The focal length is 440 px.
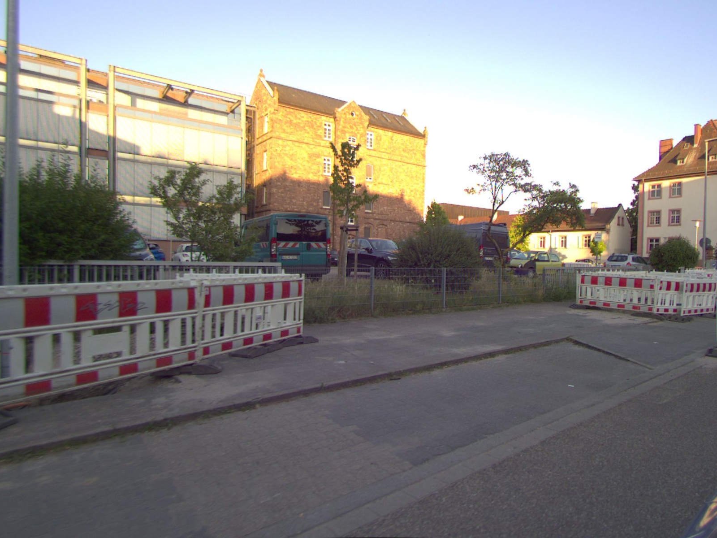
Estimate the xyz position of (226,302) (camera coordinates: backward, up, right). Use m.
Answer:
(-5.88, -0.42, -1.70)

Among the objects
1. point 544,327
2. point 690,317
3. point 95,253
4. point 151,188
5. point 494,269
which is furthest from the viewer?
point 494,269

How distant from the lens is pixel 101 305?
4.48 meters

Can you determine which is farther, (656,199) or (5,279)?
(656,199)

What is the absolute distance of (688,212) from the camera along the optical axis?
169 ft

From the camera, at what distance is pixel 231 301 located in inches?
234

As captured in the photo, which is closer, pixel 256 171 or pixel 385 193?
pixel 256 171

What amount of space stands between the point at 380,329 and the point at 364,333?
0.53 meters

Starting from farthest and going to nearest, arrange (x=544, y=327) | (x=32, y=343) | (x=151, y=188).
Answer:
(x=151, y=188), (x=544, y=327), (x=32, y=343)

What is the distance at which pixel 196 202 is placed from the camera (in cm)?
1107

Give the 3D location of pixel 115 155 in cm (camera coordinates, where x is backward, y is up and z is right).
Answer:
(-4068, 975, -2168)

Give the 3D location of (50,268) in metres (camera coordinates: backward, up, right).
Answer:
(-8.14, 0.01, -5.45)

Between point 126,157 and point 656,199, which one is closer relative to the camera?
point 126,157

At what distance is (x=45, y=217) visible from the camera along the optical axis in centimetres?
778

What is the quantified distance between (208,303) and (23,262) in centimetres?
425

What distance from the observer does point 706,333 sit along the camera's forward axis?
9.22 m

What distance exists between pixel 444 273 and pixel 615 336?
5.79 m

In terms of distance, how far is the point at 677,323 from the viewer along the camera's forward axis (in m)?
10.7

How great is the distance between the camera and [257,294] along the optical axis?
6.34 m

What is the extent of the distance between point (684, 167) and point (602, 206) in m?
12.3

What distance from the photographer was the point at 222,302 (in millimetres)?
5790

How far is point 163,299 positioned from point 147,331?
1.75 metres

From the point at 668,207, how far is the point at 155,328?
204ft
